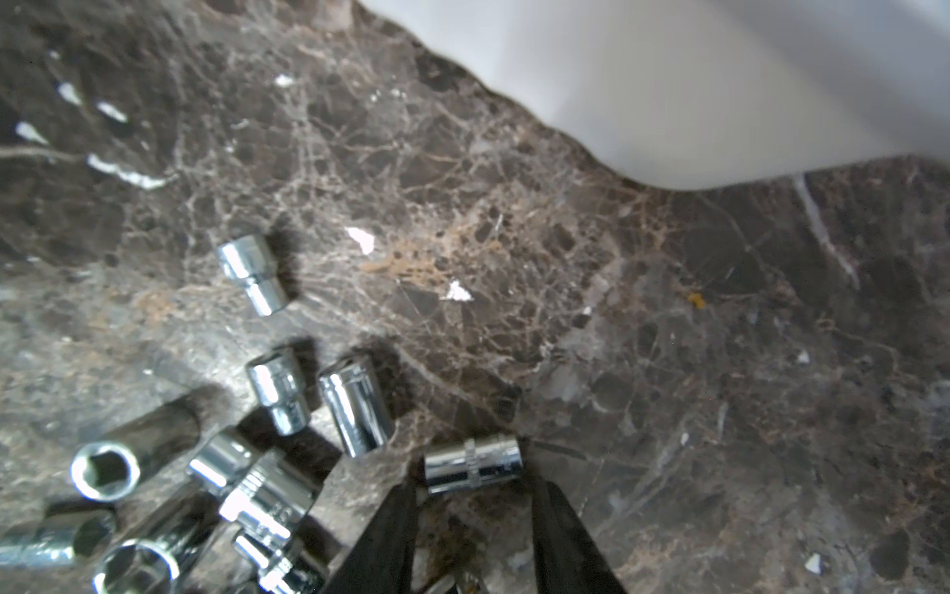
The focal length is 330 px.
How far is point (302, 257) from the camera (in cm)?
8.8
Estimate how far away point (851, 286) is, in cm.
10.2
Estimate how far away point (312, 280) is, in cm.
8.9
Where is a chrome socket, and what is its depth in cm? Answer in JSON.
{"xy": [476, 463], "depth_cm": 9.2}
